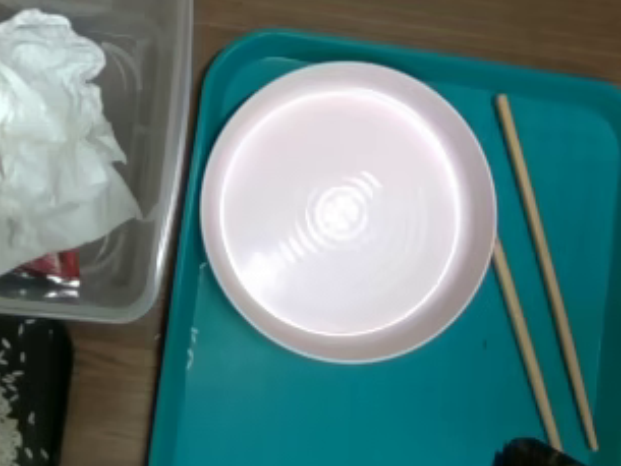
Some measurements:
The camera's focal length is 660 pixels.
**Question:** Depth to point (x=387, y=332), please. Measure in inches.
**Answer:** Roughly 17.2 inches

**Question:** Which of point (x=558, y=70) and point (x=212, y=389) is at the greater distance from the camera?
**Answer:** Point (x=558, y=70)

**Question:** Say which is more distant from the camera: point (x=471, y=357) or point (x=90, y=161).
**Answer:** Point (x=471, y=357)

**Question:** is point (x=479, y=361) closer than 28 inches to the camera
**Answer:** Yes

